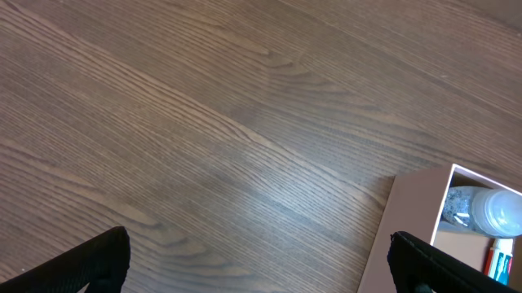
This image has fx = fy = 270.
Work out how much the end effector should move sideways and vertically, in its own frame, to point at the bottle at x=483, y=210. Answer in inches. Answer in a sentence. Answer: The alignment correction needed for the bottle at x=483, y=210 in the end effector's frame is 8.0 inches to the right and 3.4 inches down.
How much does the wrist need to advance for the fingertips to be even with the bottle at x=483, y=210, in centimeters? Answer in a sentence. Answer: The forward distance from the fingertips along the tool axis to the bottle at x=483, y=210 is 12.0 centimeters.
